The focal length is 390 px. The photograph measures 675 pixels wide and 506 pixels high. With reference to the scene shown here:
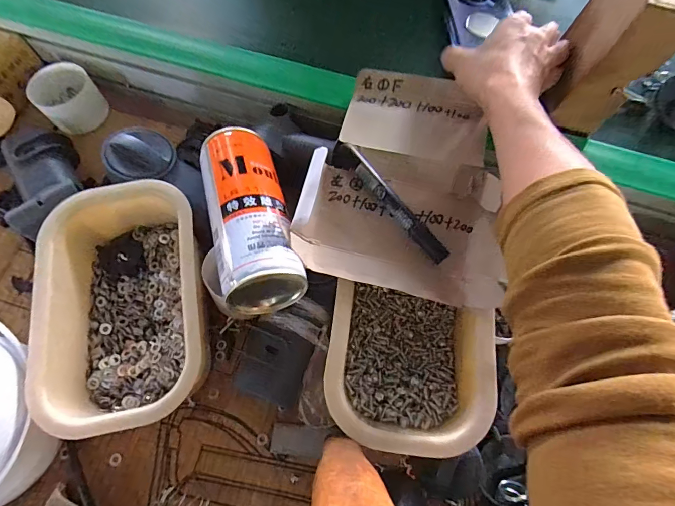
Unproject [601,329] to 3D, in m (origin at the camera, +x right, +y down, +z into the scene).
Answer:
(0.113, 0.033, 0.168)

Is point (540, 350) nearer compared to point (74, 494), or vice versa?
point (540, 350)

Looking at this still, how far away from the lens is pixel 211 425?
36.3 cm

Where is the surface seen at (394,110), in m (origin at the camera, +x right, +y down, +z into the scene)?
(0.054, -0.133, 0.368)

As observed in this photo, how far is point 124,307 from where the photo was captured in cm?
37.1

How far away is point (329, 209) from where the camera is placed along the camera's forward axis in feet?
1.123

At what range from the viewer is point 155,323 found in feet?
1.207

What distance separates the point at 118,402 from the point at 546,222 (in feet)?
1.154

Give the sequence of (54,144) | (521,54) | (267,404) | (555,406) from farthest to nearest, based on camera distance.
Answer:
(54,144)
(267,404)
(521,54)
(555,406)

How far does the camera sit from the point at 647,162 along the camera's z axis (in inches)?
14.15

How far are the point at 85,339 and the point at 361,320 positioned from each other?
9.78 inches

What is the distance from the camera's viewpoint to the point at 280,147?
1.325 ft

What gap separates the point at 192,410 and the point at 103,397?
7.5 cm

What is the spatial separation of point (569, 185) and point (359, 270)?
16.5cm

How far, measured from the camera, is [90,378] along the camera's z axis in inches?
13.44

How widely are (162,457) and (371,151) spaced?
331 millimetres

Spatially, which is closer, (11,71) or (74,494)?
(74,494)

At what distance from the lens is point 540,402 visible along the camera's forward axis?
174 mm

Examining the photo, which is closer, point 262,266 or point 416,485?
point 262,266

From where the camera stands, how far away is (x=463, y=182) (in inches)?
13.58

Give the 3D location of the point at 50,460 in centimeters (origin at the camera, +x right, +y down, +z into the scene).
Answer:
(-25.1, 18.2, 35.0)

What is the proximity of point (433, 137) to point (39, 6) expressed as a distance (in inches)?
20.65

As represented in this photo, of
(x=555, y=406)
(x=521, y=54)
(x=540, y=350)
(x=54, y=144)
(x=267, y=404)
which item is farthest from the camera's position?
(x=54, y=144)
